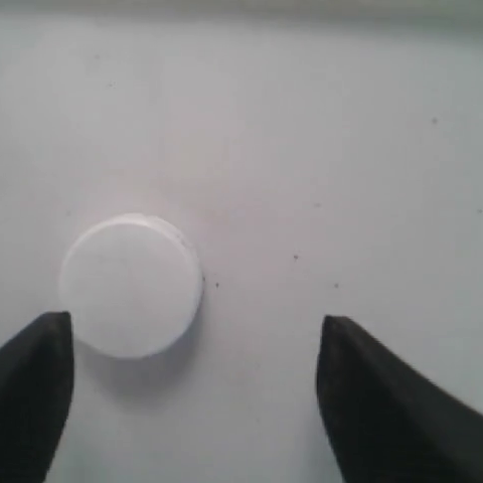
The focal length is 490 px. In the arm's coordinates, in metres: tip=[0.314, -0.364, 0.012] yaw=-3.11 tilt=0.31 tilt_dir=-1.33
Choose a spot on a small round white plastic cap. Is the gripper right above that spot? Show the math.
Small round white plastic cap: pixel (133, 284)
Spot straight below the gripper: (208, 311)
Gap right in the image ≈ -0.023 m
Gap up in the image ≈ 0.011 m
Image right, in the arm's axes = (cos(yaw), sin(yaw)) = (cos(-3.11), sin(-3.11)) = (-1.000, -0.032)
Image up, in the arm's axes = (-sin(yaw), cos(yaw)) = (0.032, -1.000)
Move = gap right × image right + gap up × image up = -0.023 × (-1.000, -0.032) + 0.011 × (0.032, -1.000) = (0.023, -0.010) m
New position = tip + move = (0.314, -0.364) + (0.023, -0.010) = (0.337, -0.374) m
Length of the move = √(0.023² + (-0.010)²) = 0.025 m
Lined up (within 0.02 m)? 0.025 ≥ 0.02, so no
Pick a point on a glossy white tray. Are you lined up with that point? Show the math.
Glossy white tray: pixel (359, 151)
Spot straight below the gripper: (208, 311)
Gap right in the image ≈ 0.047 m
Gap up in the image ≈ 0.052 m
Image right, in the arm's axes = (cos(yaw), sin(yaw)) = (cos(-3.11), sin(-3.11)) = (-1.000, -0.032)
Image up, in the arm's axes = (-sin(yaw), cos(yaw)) = (0.032, -1.000)
Move = gap right × image right + gap up × image up = 0.047 × (-1.000, -0.032) + 0.052 × (0.032, -1.000) = (-0.045, -0.054) m
New position = tip + move = (0.314, -0.364) + (-0.045, -0.054) = (0.269, -0.418) m
Length of the move = √((-0.045)² + (-0.054)²) = 0.070 m
Lined up (within 0.02 m)? 0.070 ≥ 0.02, so no
